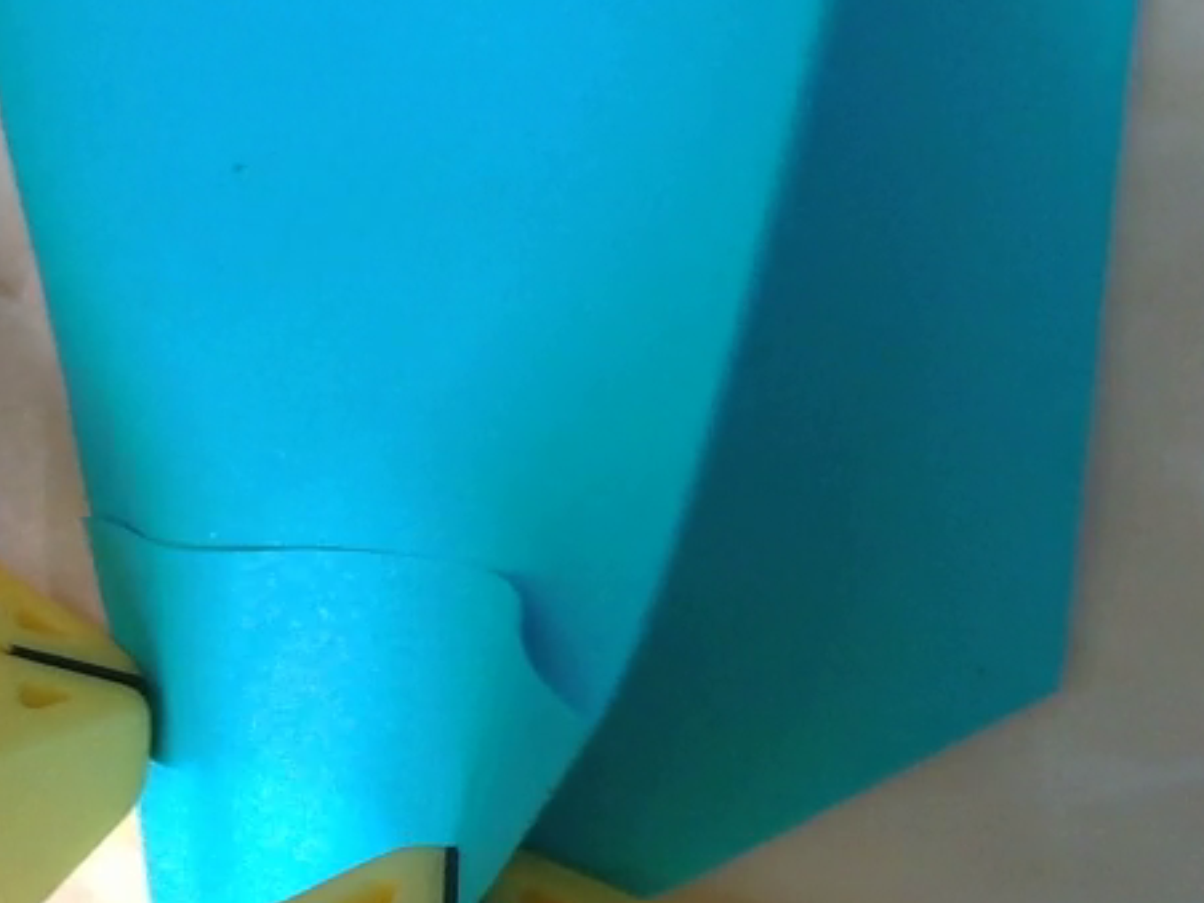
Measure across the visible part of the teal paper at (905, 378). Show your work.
True size ~ 2.0 cm
Endpoints: (751, 325), (1086, 442)
Size in pixels = sqrt((1086 - 751)**2 + (442 - 325)**2) = 355 px
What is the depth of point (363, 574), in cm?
9.4
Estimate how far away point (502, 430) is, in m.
0.08
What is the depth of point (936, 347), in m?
0.06
